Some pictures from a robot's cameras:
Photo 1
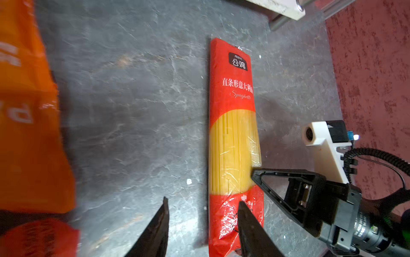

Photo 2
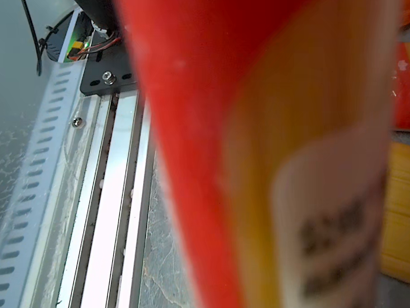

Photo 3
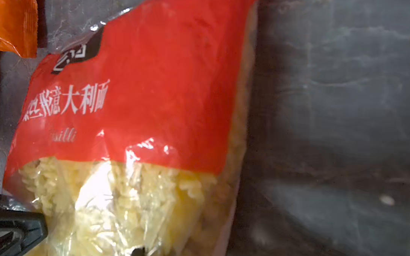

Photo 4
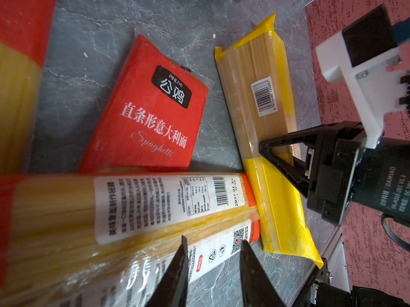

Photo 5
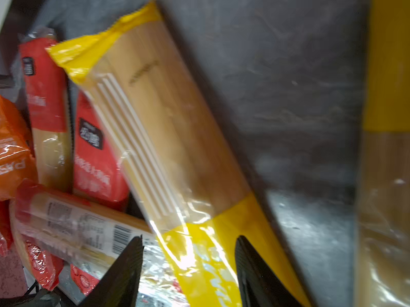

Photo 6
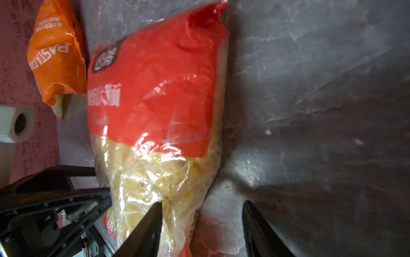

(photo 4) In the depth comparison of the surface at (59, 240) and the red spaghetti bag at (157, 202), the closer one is the surface at (59, 240).
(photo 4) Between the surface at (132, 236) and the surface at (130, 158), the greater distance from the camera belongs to the surface at (130, 158).
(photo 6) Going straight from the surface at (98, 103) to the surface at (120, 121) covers 3.3 cm.
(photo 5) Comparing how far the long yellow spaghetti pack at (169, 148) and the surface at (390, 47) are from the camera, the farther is the long yellow spaghetti pack at (169, 148).
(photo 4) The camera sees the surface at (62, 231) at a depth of 8.4 cm.
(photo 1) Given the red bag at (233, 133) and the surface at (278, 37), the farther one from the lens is the surface at (278, 37).
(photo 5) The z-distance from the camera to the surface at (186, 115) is 11.5 cm.
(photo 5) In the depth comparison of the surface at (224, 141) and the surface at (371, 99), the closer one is the surface at (371, 99).
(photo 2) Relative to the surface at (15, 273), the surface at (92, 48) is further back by 5.6 cm.
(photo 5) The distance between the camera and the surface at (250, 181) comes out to 13.1 cm.
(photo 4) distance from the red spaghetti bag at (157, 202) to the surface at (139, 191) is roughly 1.4 cm
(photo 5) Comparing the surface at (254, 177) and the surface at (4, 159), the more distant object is the surface at (4, 159).
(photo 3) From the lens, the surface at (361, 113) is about 10.5 cm away.
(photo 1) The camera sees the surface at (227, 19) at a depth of 27.7 cm.
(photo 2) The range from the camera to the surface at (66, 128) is 35.7 cm.
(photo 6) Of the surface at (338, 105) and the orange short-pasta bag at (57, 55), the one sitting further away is the orange short-pasta bag at (57, 55).
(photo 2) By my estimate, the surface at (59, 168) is 34.1 cm from the camera.
